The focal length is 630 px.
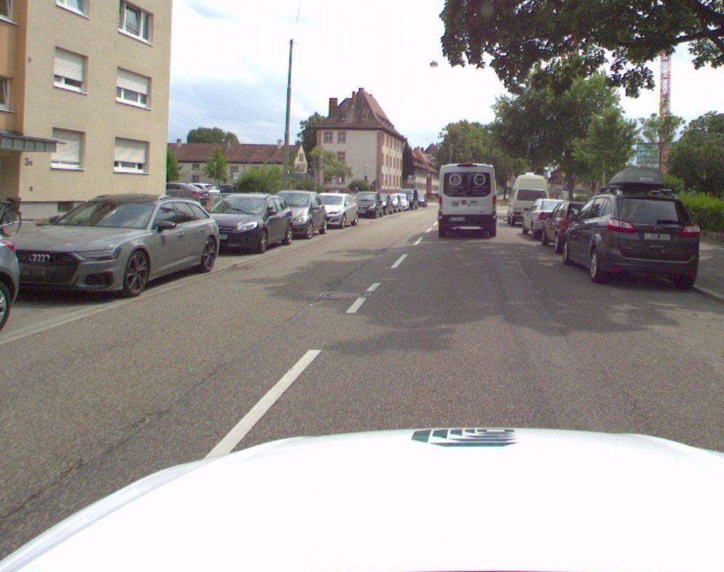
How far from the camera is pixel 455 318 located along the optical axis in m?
7.57

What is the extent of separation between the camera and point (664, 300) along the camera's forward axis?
9.08 meters

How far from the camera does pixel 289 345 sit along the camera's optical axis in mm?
6682

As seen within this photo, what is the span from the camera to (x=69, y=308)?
9173 mm

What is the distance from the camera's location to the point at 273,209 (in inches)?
679

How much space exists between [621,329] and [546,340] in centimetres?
124

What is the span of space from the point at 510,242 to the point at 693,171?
4246 cm

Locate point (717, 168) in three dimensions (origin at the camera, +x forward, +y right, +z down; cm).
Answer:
(4967, 3074, -974)

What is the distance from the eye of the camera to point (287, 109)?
3737 cm

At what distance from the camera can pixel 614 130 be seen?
2970 cm

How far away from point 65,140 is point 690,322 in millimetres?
22411

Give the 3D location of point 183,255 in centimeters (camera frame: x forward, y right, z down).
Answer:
(1179, -305, -60)

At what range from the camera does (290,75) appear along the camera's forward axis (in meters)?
37.2

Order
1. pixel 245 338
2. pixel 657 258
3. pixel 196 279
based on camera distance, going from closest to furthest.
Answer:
pixel 245 338, pixel 657 258, pixel 196 279

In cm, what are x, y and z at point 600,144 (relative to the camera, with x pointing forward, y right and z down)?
(2938, 1197, -684)

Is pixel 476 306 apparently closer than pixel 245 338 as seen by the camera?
No

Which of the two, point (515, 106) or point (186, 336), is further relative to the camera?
point (515, 106)

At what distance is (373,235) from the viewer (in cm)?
2298

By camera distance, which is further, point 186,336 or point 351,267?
point 351,267

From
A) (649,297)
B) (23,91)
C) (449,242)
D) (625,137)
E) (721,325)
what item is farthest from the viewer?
(625,137)

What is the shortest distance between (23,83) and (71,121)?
244 centimetres

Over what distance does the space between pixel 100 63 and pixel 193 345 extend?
2141 centimetres

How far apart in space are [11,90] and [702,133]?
5056 centimetres
